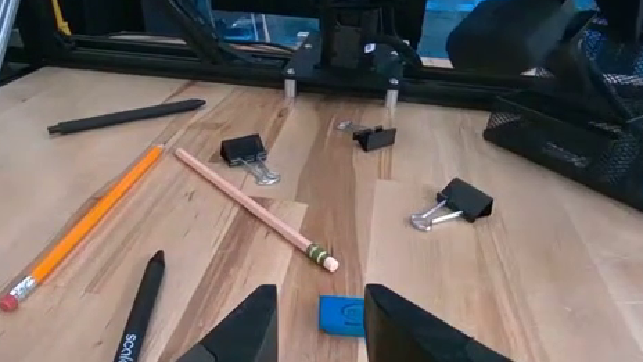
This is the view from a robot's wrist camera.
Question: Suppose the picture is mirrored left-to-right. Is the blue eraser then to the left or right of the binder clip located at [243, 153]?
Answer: left

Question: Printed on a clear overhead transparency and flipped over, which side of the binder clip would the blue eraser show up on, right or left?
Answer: left

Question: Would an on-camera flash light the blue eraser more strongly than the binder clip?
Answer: yes

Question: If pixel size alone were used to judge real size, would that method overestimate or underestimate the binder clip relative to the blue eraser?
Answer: underestimate

